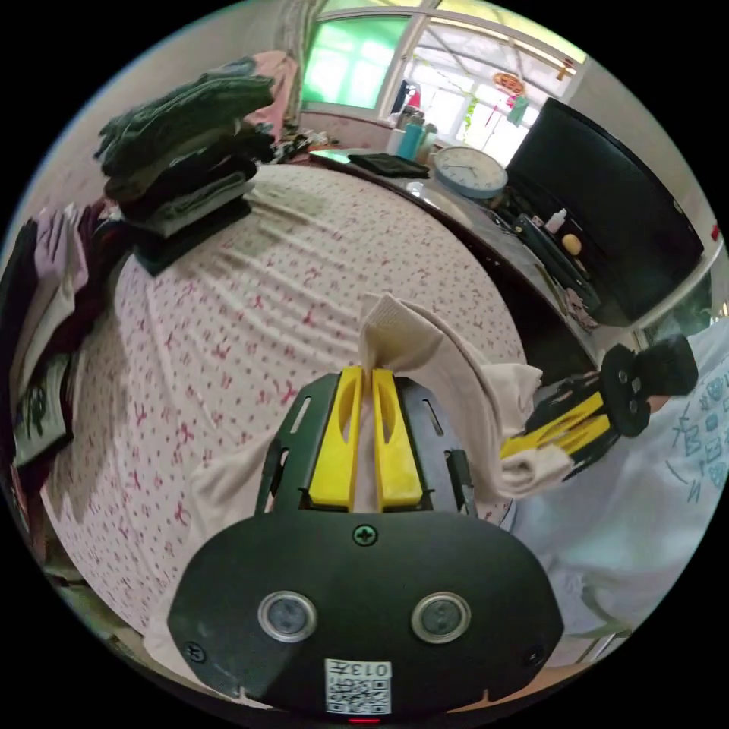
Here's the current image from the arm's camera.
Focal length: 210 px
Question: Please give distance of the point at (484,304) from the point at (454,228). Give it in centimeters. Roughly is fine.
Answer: Around 25 centimetres.

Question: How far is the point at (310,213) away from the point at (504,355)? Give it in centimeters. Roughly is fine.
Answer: They're about 42 centimetres apart.

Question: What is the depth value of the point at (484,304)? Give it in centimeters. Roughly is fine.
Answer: Roughly 34 centimetres from the viewpoint.

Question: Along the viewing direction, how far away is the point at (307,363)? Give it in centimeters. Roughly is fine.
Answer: The depth is 22 centimetres.

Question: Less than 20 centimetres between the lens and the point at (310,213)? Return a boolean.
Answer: false

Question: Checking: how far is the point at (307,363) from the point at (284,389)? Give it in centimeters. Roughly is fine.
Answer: Somewhere around 4 centimetres.

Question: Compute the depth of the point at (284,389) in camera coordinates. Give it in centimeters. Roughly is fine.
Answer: Estimated at 20 centimetres.

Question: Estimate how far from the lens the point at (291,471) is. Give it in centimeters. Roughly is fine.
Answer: The depth is 7 centimetres.

